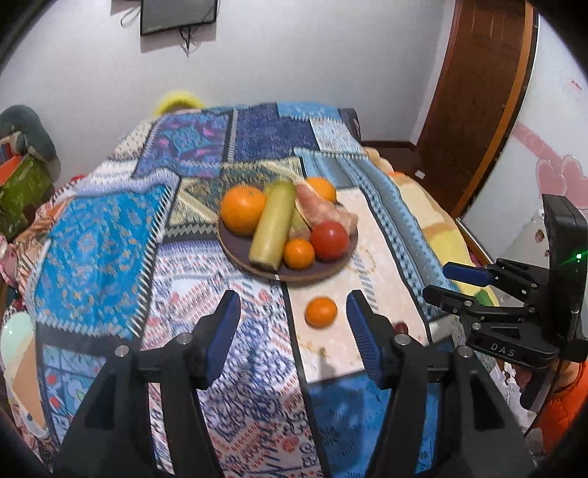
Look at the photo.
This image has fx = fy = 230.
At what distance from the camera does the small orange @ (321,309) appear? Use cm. About 22.1 centimetres.
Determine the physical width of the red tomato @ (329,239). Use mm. About 44 millimetres.
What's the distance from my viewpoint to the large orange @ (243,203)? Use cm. About 27.0 centimetres.
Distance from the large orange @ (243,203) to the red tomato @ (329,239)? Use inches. About 4.4 inches.
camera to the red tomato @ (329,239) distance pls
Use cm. About 26.0 centimetres.
